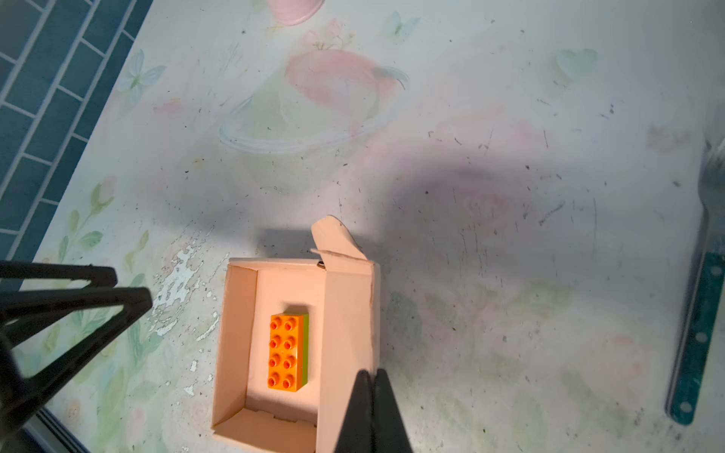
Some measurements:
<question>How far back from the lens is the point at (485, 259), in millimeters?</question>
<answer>I'd estimate 239 mm.</answer>
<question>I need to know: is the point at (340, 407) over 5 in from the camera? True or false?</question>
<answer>true</answer>
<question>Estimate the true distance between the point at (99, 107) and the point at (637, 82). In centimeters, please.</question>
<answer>My estimate is 84.3 cm.</answer>
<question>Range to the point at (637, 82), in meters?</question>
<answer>Approximately 0.235 m.</answer>
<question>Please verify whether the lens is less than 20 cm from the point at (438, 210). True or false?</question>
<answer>false</answer>
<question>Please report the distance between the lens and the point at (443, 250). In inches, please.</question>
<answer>9.9 in, roughly.</answer>
